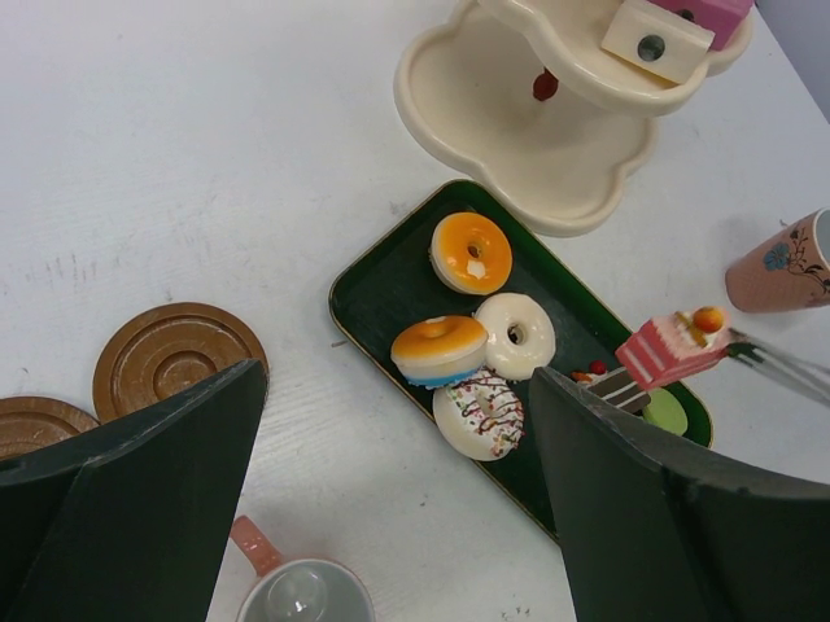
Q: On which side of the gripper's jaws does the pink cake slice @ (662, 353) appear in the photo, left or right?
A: right
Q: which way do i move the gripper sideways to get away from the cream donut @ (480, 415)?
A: left
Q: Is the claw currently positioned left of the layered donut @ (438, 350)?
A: yep
